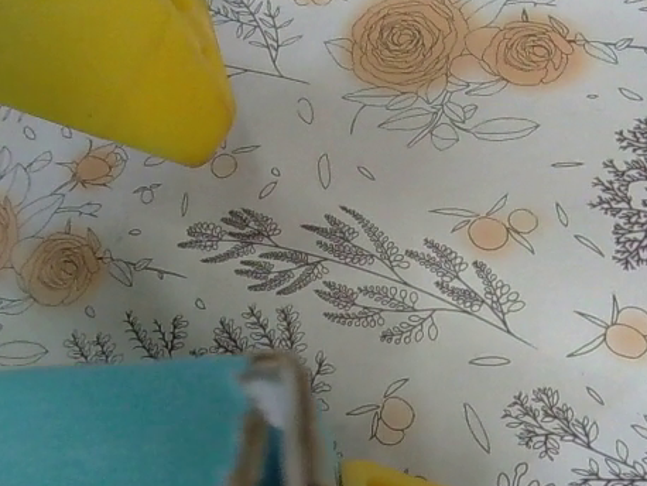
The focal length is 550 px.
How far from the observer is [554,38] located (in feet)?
0.62

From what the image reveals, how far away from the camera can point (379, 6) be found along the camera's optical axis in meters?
0.20

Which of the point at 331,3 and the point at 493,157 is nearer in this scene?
the point at 493,157

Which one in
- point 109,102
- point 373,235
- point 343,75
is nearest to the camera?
point 109,102

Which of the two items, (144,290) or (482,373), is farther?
(144,290)

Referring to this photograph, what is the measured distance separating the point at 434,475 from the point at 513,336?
4.4cm

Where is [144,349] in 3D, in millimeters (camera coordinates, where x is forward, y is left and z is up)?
(170, 56, -33)

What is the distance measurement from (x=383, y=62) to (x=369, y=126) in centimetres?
2.6

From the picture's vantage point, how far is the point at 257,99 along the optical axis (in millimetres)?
198

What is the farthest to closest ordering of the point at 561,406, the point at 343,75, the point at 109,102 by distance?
the point at 343,75 → the point at 561,406 → the point at 109,102

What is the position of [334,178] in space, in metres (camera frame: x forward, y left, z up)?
(0.182, -0.003, 0.021)

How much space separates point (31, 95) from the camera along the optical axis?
11.0 cm

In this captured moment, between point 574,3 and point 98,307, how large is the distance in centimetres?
19.0

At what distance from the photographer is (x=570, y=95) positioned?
0.593 ft

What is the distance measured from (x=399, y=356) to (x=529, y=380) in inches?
1.42

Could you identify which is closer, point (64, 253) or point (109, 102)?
point (109, 102)

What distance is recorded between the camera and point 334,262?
0.17 meters

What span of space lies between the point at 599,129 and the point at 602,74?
0.068 feet

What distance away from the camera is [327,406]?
0.16m

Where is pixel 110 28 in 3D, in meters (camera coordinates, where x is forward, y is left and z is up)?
(0.103, 0.039, 0.039)

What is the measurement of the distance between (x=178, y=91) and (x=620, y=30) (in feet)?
0.51

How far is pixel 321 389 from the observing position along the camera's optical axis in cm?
15.8

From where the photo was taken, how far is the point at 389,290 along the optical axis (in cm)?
16.6
